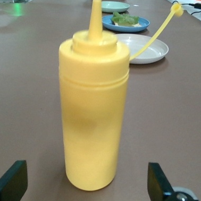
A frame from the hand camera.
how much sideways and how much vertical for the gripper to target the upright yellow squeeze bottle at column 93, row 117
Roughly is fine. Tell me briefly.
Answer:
About 0 centimeters right and 4 centimeters up.
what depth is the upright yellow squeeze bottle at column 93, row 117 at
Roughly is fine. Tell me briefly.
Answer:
Roughly 18 centimeters from the viewpoint.
